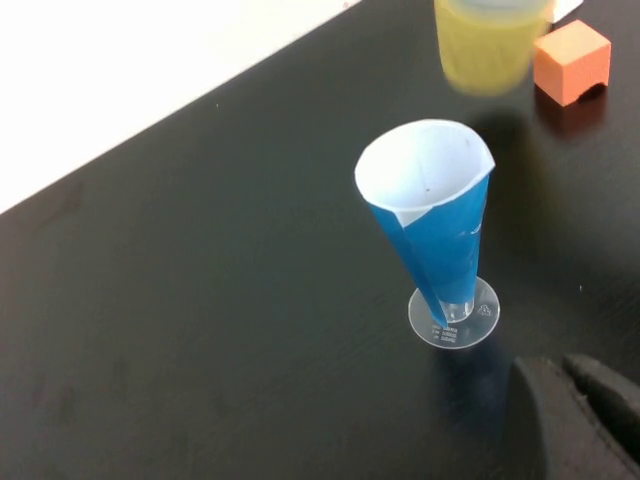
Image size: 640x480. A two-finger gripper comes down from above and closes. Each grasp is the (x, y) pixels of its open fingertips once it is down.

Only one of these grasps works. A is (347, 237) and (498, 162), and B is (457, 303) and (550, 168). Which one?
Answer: A

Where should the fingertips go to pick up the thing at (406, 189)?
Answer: [[347, 225], [518, 188]]

